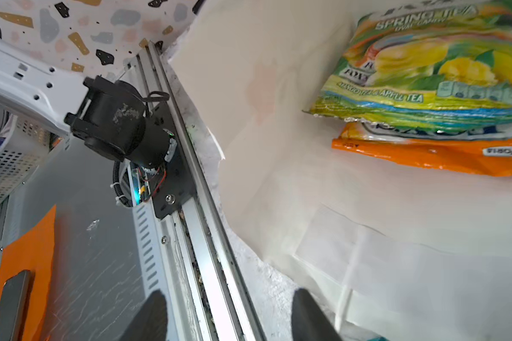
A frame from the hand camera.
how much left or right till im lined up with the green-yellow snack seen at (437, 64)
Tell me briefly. Estimate: 16.0 cm to the right.
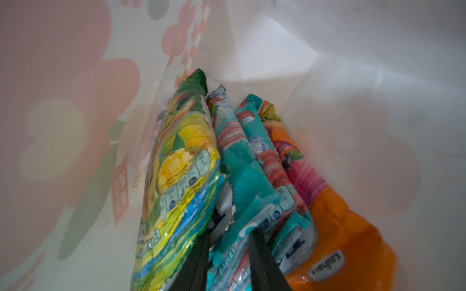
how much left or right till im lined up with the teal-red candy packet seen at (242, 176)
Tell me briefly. Estimate: 0.9 cm to the right.
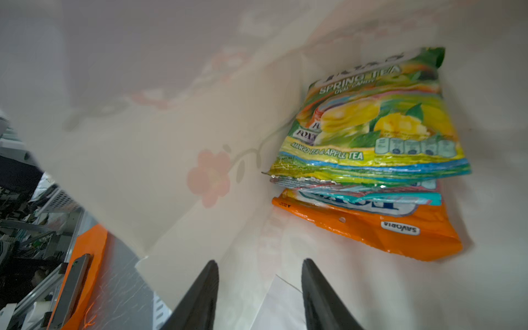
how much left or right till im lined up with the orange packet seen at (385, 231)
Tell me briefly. Estimate: 10.2 cm to the right.
